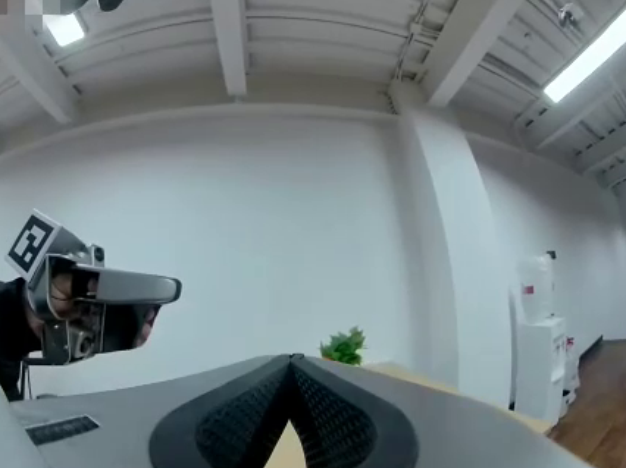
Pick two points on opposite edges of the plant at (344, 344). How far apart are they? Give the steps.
Actual span ≈ 18.8 cm
Edge pixels: (324, 341), (364, 347)
Apparent span = √((364 − 324)² + (347 − 341)²) = 40 px
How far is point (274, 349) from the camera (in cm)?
143.3
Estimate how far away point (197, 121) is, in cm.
189.7
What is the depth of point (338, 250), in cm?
163.6
